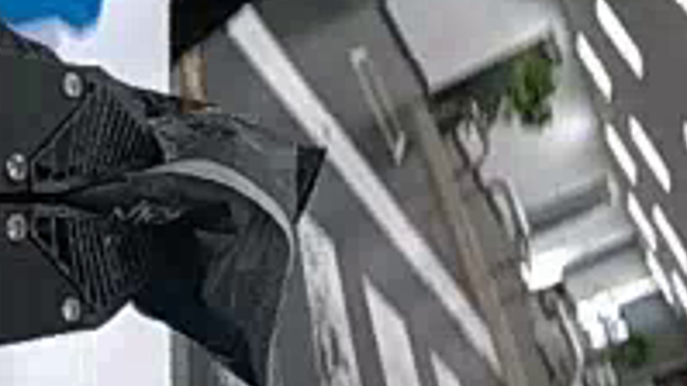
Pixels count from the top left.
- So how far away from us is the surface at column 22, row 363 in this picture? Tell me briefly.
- Maybe 0.43m.
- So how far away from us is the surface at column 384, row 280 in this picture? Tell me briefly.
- Maybe 4.36m.
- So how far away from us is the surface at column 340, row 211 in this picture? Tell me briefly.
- Maybe 4.16m.
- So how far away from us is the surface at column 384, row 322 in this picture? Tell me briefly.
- Maybe 3.98m.
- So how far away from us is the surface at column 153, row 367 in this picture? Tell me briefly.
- Maybe 0.54m.
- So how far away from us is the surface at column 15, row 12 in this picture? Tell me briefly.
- Maybe 0.50m.
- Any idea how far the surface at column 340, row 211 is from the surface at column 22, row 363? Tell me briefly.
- Estimated: 3.73m.
